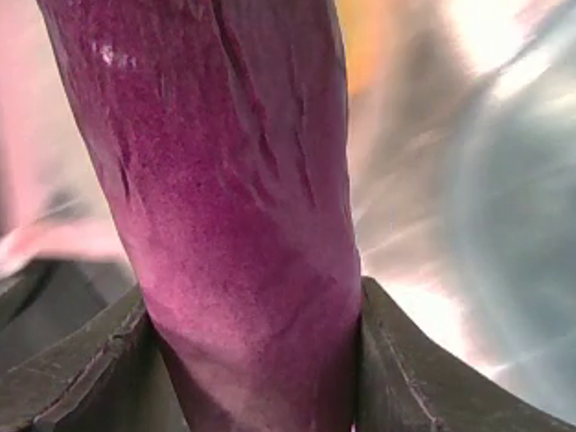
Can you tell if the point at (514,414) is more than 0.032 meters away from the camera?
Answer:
yes
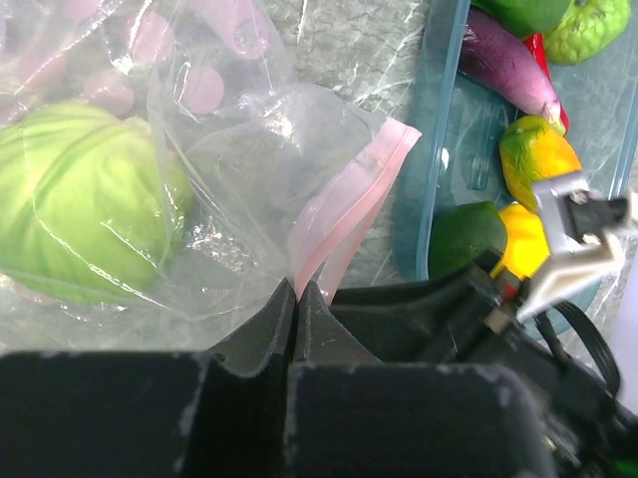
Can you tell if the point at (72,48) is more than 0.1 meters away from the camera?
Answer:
yes
